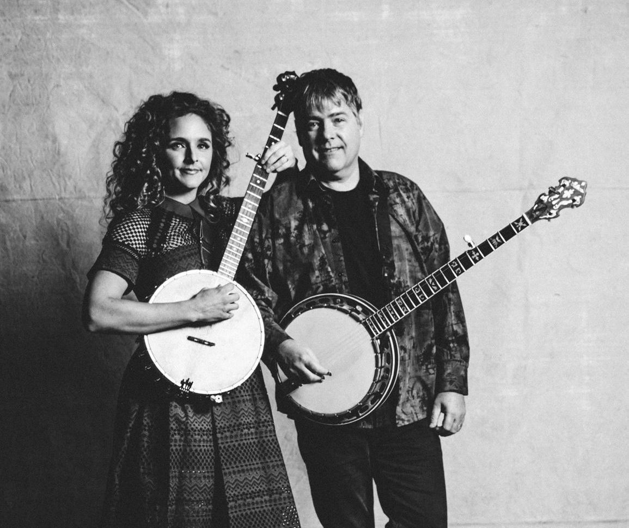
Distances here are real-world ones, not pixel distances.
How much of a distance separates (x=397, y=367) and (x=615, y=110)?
1947mm

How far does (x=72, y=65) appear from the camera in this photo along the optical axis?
332 cm

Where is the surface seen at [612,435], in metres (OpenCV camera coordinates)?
(1.45, 0.83, 3.36)

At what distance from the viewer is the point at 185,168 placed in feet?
7.10

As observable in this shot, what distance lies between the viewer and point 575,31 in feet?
10.8

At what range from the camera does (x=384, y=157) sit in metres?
3.30

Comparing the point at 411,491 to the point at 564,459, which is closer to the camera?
the point at 411,491

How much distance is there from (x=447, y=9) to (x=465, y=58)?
0.24m

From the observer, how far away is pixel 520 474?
11.1 ft

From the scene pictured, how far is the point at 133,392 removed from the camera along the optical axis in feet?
6.72

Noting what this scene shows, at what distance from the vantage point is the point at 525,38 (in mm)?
3279

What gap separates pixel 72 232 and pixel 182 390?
1691 millimetres

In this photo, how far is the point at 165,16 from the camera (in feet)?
10.8

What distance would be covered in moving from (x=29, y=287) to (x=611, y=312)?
2810 millimetres

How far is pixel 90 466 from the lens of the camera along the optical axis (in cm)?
341

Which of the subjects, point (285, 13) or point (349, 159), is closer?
point (349, 159)

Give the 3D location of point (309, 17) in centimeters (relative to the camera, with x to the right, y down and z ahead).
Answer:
(-3, -117, 328)

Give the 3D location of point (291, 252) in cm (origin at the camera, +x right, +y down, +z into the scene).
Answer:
(-7, -4, 222)

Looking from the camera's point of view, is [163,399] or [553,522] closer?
[163,399]

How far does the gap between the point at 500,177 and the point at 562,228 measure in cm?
38

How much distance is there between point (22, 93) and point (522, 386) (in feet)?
9.15
